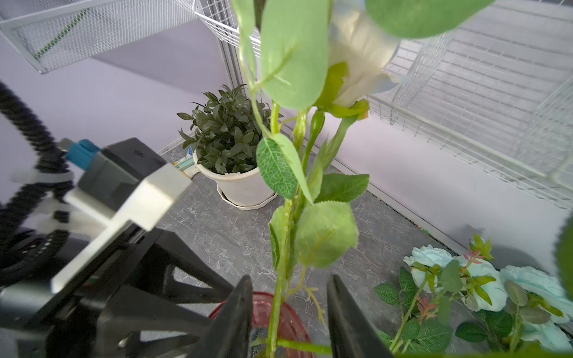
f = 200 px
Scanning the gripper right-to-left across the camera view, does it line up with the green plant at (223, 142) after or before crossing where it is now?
After
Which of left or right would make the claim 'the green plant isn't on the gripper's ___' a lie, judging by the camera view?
Left
